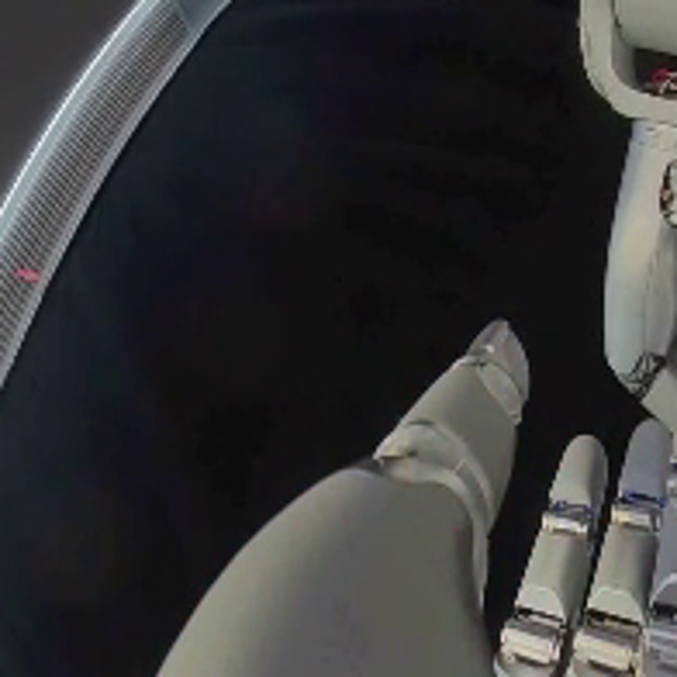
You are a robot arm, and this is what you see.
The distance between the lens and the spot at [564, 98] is seventy-nine centimetres.
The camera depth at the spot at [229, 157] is one hundred eight centimetres.
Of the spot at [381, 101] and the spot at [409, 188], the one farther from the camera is the spot at [381, 101].
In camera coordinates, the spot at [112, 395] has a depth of ninety-three centimetres.
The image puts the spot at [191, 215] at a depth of one hundred five centimetres.
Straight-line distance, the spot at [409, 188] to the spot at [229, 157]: forty-six centimetres.
